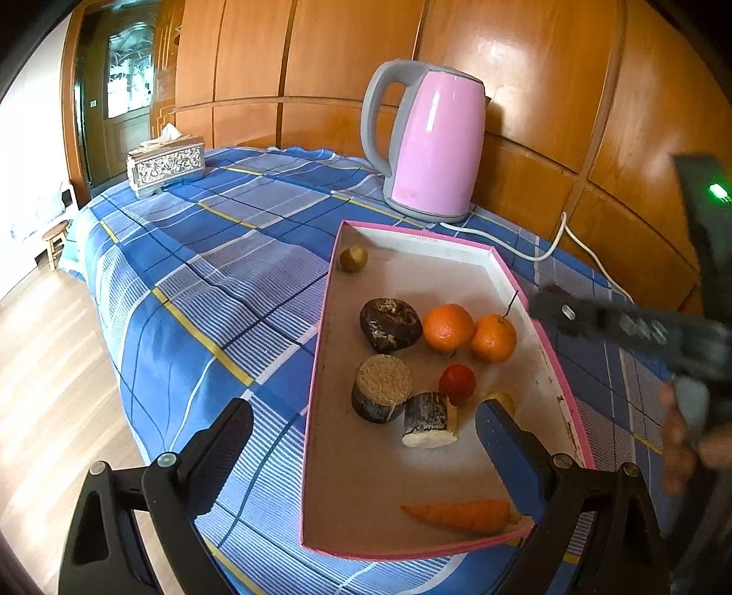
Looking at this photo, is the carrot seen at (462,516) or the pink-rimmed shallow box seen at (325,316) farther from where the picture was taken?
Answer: I'd go with the pink-rimmed shallow box.
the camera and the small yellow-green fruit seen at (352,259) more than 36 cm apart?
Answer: no
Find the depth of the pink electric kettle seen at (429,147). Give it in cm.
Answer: That's 33.1 cm.
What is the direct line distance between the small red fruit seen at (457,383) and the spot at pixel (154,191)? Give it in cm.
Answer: They're about 63.1 cm apart.
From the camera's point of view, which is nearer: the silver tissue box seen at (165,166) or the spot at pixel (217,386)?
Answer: The spot at pixel (217,386).
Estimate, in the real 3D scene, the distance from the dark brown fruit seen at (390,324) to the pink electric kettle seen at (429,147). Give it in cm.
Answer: About 28.5 cm, straight-line.
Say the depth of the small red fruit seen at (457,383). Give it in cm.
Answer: That's 17.5 cm.
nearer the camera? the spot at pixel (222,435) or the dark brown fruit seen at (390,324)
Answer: The spot at pixel (222,435) is in front.
